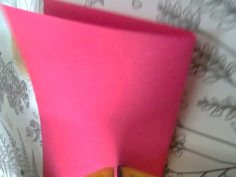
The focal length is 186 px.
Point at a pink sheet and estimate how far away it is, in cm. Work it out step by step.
Pixel: (105, 90)
Endpoints: (96, 9), (115, 171)
Size in pixels = √((115 - 96)² + (171 - 9)²) = 163 px
True size ≈ 7.7 cm
Depth = focal length × true size / size in pixels = 186 × 7.7 / 163 = 8.8 cm
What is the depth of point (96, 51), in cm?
7.9
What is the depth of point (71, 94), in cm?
9.9
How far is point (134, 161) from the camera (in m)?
0.085
